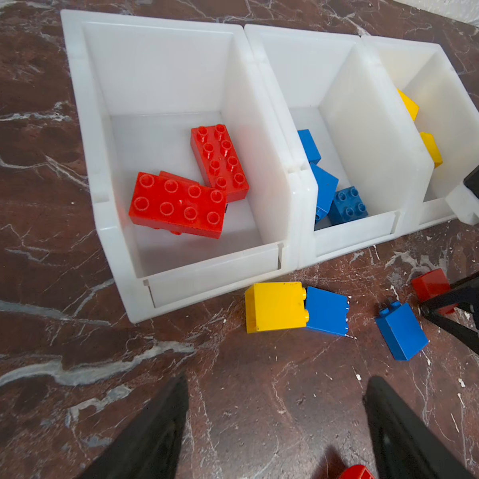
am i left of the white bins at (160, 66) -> no
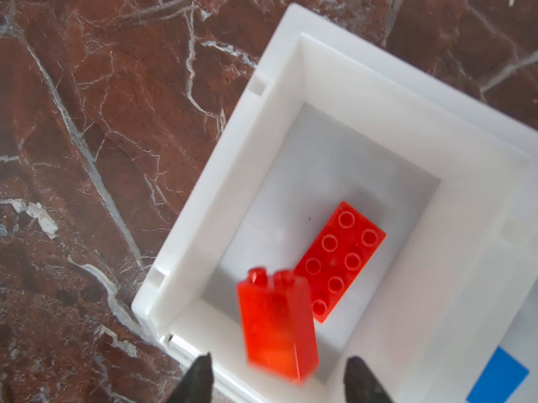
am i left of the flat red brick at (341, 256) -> yes
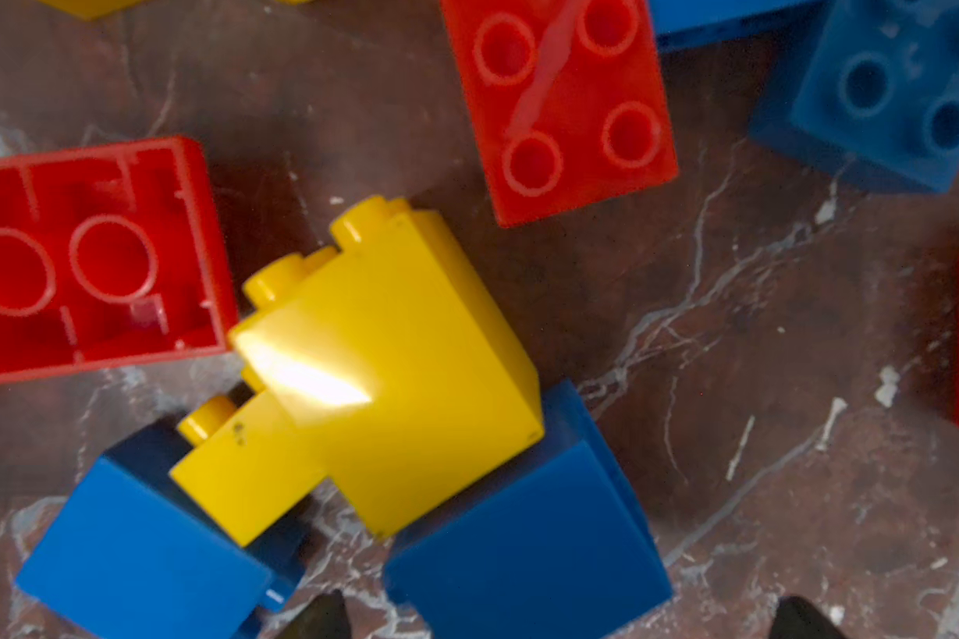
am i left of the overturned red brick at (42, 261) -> no
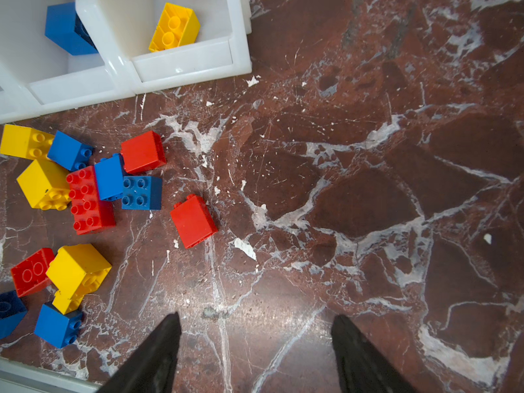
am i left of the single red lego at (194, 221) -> no
